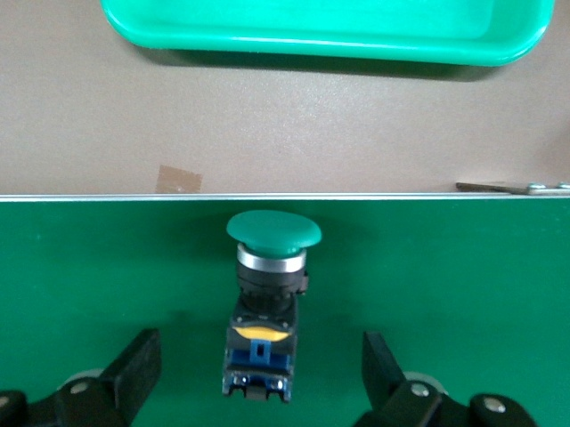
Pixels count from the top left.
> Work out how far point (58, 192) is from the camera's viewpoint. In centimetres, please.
23.4 cm
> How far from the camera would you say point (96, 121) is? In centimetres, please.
22.6 cm
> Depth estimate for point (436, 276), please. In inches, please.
6.6 in
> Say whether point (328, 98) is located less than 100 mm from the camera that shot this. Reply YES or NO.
NO
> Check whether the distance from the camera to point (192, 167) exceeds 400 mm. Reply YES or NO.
NO
